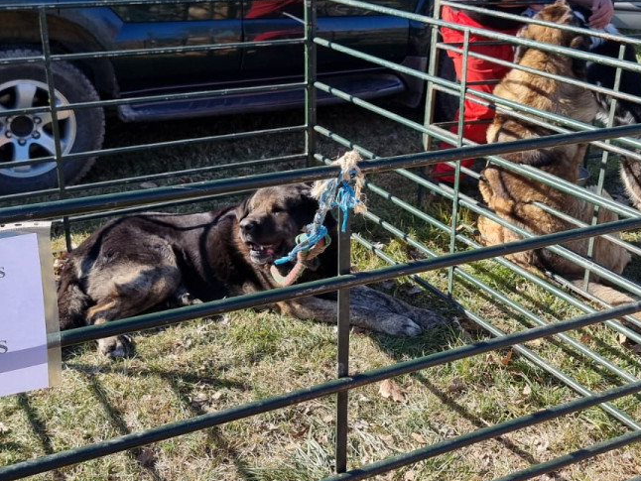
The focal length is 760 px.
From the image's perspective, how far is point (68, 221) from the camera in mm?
4564

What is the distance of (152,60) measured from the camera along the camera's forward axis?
5096mm

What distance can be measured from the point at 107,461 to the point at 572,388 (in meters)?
1.95

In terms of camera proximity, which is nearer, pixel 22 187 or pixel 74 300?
pixel 74 300

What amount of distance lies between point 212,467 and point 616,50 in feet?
12.9

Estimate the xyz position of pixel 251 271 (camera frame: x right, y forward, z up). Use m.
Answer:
(-0.36, 4.01, -0.16)

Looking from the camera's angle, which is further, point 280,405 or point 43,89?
point 43,89

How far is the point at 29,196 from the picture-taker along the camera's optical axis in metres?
4.72

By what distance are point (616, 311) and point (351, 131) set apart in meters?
4.60

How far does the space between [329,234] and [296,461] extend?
1315 millimetres

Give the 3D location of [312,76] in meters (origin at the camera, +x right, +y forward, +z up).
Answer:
(-0.05, 4.41, 0.96)

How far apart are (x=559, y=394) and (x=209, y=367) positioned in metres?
1.55

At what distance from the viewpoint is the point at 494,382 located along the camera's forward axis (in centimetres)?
343

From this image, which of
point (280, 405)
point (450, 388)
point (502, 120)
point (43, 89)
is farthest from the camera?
point (43, 89)

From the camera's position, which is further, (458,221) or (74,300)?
(458,221)

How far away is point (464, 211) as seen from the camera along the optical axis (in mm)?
4809

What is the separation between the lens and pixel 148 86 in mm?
5201

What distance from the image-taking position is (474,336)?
3785 mm

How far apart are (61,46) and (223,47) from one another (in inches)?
53.3

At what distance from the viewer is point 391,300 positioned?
3950 mm

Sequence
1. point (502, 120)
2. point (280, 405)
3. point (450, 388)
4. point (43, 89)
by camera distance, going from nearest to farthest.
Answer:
point (280, 405), point (450, 388), point (502, 120), point (43, 89)

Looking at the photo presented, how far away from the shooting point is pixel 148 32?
4967mm

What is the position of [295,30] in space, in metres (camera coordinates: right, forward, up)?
(-0.18, 5.44, 1.53)
